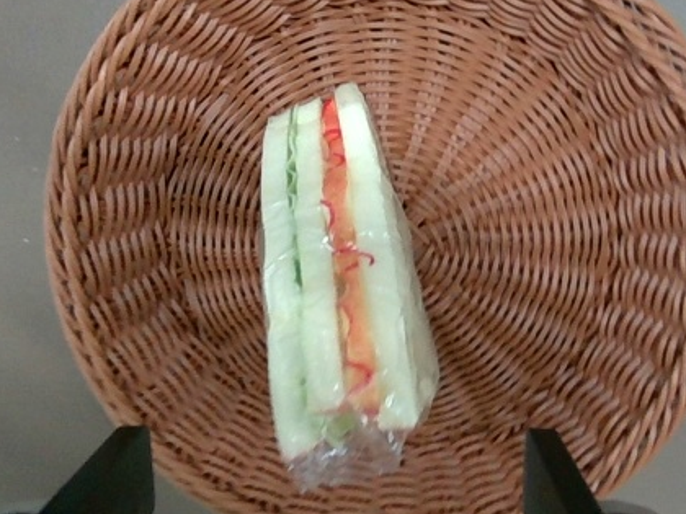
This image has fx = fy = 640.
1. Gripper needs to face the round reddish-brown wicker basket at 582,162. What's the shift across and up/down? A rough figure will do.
10 centimeters right, 6 centimeters up
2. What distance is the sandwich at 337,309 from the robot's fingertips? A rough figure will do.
Roughly 6 centimeters
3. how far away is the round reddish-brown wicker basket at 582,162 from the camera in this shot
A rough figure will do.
Roughly 29 centimeters
